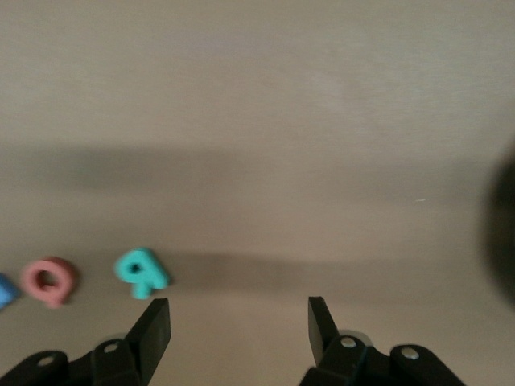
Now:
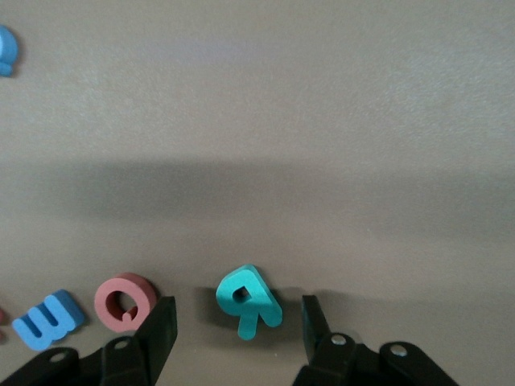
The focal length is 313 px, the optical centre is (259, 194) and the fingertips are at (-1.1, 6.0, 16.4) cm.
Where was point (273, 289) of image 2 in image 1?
[160, 263]
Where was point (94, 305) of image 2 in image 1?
[24, 281]
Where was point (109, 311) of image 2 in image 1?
[37, 285]
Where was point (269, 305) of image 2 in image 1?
[158, 275]
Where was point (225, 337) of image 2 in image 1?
[122, 296]
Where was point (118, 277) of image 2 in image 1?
[43, 259]
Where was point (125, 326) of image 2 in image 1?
[51, 296]
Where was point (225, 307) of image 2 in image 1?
[121, 277]
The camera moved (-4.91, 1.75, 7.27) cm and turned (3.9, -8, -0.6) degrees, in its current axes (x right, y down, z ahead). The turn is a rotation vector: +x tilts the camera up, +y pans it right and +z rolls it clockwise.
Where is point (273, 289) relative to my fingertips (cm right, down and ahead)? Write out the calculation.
Match in image 1: (160, 263)
Lens distortion: small
With the camera's turn undone = (160, 263) rotated by (-3.9, 8, 0.6) degrees = (204, 282)
Disparity in x = 204 − 273 = -69 px
Pixels from centre = 204 − 259 = -55 px
Depth = (focal length × move right − pixels from centre × move ahead) ÷ disparity = (313 × (-4.91) − (-55) × 7.27) ÷ (-69) = (-1536.83 − (-399.85)) ÷ (-69) = -1136.98 ÷ (-69) = 16.5 cm
Right of the camera = (x − centre x) × depth ÷ focal length = (273 − 259) × 16.5 ÷ 313 = 0.7 cm
Down from the camera = (y − centre y) × depth ÷ focal length = (289 − 194) × 16.5 ÷ 313 = 5.0 cm
Offset = (right, down, depth) − fingertips = (0.7, 5.0, 16.5) − (-1.1, 6.0, 16.4) = (1.8, -1.0, 0.1) cm
Is that point where the fingertips would close? yes
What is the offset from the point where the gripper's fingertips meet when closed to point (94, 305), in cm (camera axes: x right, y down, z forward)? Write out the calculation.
Match in image 1: (24, 281)
Lens distortion: small, but the shift is too small to rely on once the turn is undone
Depth by eye ≈ 16.9 cm
Right of the camera = (x − centre x) × depth ÷ focal length = (94 − 259) × 16.9 ÷ 313 = -8.9 cm
Down from the camera = (y − centre y) × depth ÷ focal length = (305 − 194) × 16.9 ÷ 313 = 6.0 cm
Offset = (right, down, depth) − fingertips = (-8.9, 6.0, 16.9) − (-1.1, 6.0, 16.4) = (-7.8, 0.0, 0.5) cm
Is that point where the fingertips would close? no
